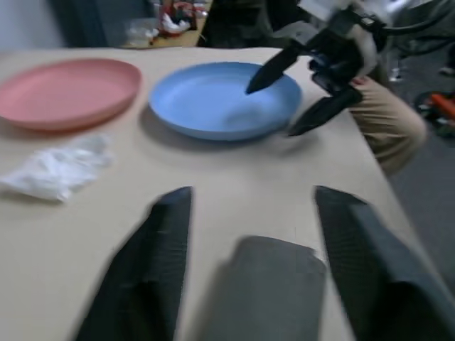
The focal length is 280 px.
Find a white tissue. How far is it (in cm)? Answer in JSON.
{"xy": [52, 173], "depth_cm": 27.4}
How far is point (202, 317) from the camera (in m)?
0.181
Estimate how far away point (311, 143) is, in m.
0.317
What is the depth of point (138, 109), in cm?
38.6
